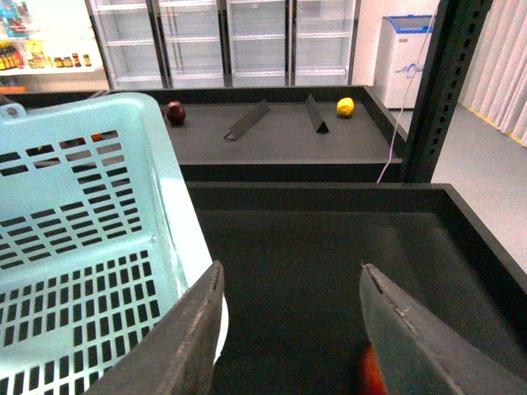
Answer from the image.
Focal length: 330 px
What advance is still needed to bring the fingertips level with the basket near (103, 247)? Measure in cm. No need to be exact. 24 centimeters
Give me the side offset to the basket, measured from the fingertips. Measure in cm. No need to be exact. left by 21 centimeters
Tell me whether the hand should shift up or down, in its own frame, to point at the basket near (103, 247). down
